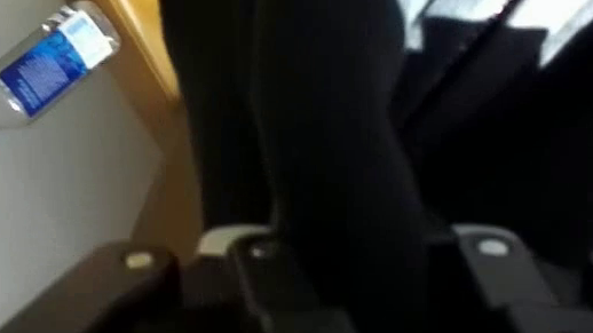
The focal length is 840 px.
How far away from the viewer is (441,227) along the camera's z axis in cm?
14.4

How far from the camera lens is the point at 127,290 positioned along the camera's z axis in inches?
4.53

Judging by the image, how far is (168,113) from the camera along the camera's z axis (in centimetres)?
86.0

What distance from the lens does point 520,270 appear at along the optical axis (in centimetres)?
13.0

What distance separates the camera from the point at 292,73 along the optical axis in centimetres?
13.5

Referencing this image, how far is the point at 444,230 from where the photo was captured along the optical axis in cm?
14.3

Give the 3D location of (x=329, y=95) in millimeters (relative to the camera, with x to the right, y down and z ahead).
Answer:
(5, -11, 134)

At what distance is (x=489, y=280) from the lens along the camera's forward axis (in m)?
0.128

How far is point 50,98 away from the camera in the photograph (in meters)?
0.762

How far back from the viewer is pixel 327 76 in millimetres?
134

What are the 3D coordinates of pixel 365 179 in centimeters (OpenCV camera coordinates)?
(1.1, 0.2, 13.4)

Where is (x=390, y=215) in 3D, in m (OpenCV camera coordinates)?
(0.014, 0.008, 0.134)
